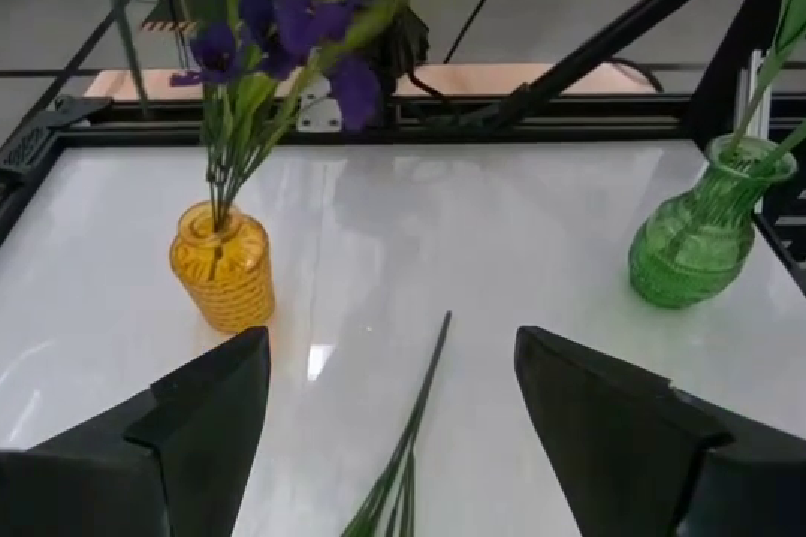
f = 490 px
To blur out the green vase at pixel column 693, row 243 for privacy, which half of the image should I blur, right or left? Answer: right
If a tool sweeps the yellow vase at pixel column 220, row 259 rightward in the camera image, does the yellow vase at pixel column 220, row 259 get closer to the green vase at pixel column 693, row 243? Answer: yes
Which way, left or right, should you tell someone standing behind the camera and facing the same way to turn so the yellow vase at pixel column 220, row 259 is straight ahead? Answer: left
